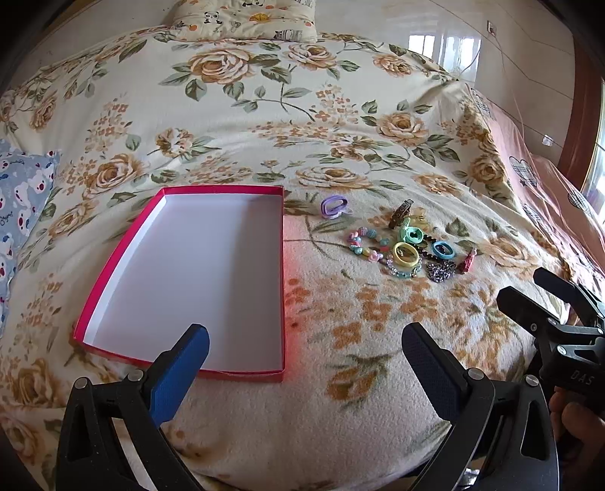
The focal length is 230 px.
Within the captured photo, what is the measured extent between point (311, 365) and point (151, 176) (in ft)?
1.678

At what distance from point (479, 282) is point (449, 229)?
13.5 centimetres

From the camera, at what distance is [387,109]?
61.0 centimetres

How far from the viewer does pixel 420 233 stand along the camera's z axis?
0.323 metres

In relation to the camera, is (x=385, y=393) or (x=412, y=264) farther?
(x=412, y=264)

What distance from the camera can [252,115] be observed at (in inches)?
20.23

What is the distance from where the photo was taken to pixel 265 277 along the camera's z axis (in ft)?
0.835

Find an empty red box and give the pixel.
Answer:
(277,272)

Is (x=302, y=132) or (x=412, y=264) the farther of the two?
(x=302, y=132)

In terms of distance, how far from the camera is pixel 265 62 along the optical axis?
459 mm

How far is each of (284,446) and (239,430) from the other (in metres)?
0.037

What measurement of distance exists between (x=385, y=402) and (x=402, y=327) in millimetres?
77

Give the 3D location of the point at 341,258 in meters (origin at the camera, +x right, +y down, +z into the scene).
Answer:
(0.042, 0.000, 0.286)

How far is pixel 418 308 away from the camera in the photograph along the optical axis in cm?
22.4

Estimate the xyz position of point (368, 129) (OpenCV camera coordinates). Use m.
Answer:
(0.188, -0.394, 0.617)

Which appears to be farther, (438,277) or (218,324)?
(438,277)

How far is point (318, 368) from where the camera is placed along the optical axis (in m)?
0.182

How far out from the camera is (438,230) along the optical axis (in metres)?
0.346
